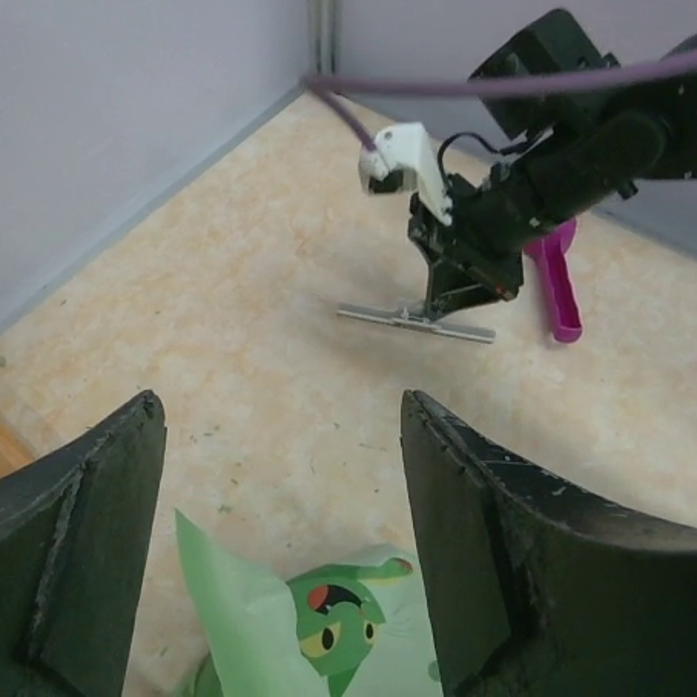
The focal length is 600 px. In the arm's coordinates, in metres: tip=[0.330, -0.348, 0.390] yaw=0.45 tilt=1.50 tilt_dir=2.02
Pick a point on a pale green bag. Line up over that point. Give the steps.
Pale green bag: at (335, 631)
Spot straight below the gripper: (324, 612)
Error right in the picture ≈ 0.006 m
Error up in the picture ≈ -0.012 m
Picture right, in the arm's axes = (cos(yaw), sin(yaw)) = (cos(0.45), sin(0.45)) = (0.900, 0.435)
Picture up, in the arm's axes = (-sin(yaw), cos(yaw)) = (-0.435, 0.900)
Move = error right × picture right + error up × picture up = 0.006 × (0.900, 0.435) + (-0.012) × (-0.435, 0.900) = (0.011, -0.008) m
New position = tip + move = (0.330, -0.348) + (0.011, -0.008) = (0.341, -0.356) m
Length of the move = √(0.011² + (-0.008)²) = 0.014 m
Lined up before the move (within 0.02 m)? 0.014 < 0.02, so yes
